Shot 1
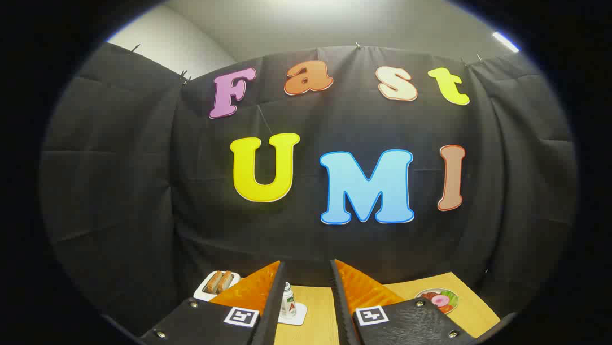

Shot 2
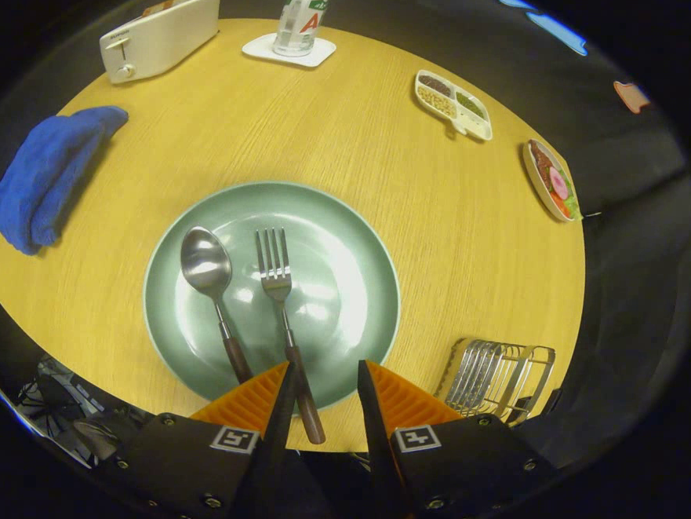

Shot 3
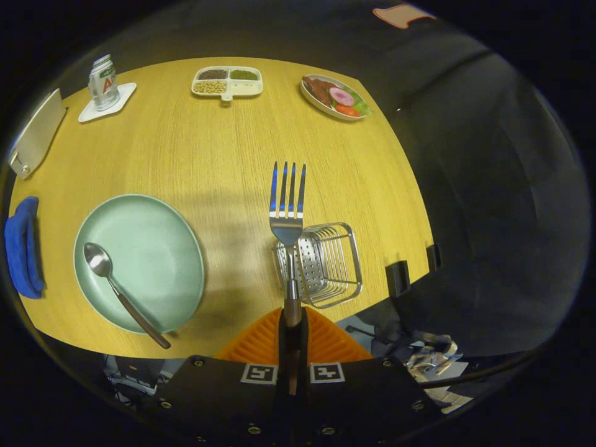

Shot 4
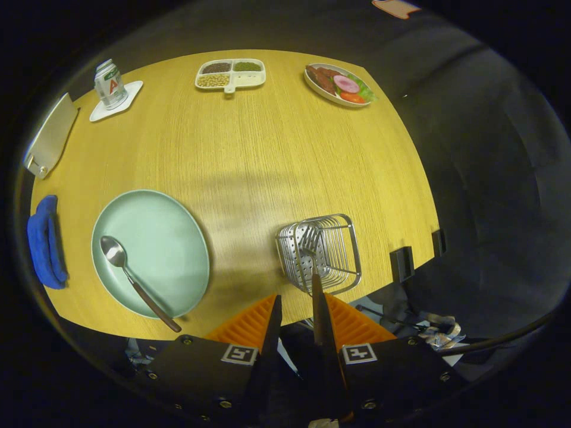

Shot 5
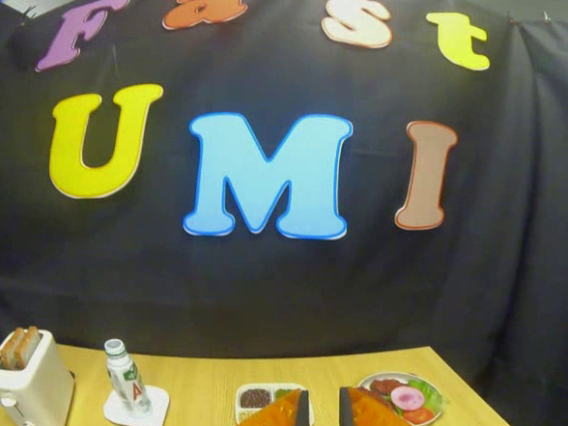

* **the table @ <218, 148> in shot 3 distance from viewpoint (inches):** 11.9
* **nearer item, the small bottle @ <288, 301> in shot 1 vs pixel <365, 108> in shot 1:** small bottle @ <288, 301> in shot 1
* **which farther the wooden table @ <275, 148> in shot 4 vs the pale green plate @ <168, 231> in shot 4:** wooden table
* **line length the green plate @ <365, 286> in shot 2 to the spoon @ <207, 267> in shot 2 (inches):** 5.2
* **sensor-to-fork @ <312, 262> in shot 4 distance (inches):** 11.1
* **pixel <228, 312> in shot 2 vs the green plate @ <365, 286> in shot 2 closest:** pixel <228, 312> in shot 2
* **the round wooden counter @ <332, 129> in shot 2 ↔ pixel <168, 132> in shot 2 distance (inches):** 7.7
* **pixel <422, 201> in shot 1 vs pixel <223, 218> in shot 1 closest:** pixel <422, 201> in shot 1
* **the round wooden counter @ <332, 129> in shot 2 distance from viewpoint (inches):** 10.2
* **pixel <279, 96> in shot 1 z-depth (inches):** 24.8
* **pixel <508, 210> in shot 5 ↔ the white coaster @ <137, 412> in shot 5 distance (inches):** 40.0
